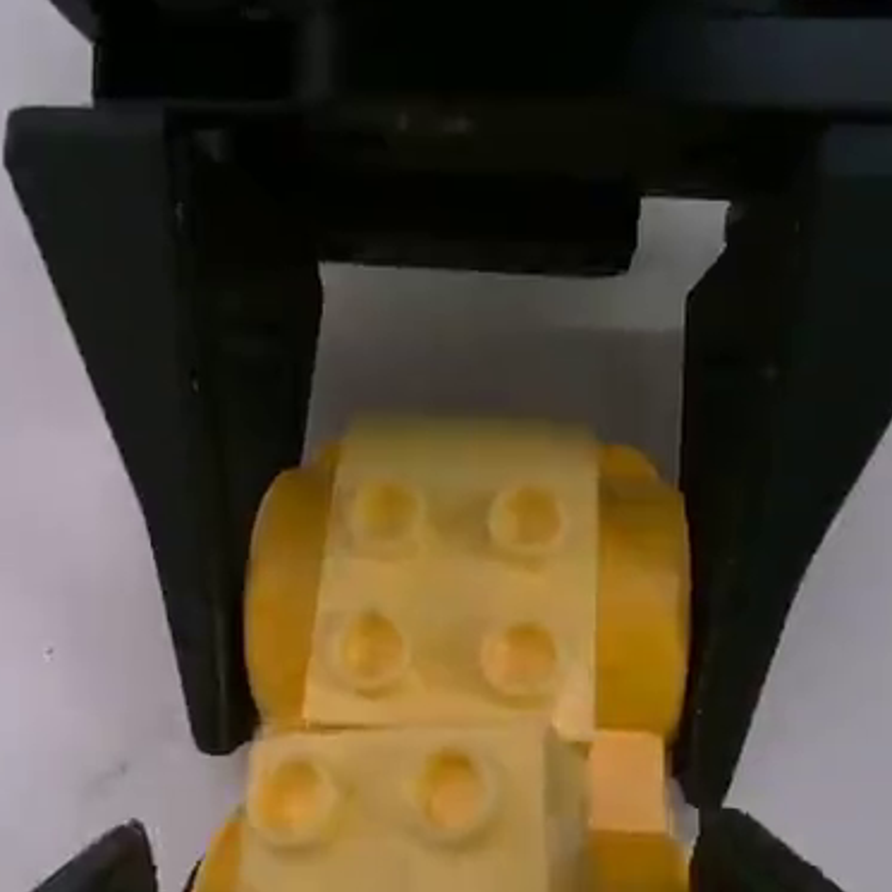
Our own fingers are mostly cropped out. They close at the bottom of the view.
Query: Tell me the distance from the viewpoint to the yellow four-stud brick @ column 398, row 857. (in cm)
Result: 8.8 cm
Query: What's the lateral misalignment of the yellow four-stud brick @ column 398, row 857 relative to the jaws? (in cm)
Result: left 0.3 cm
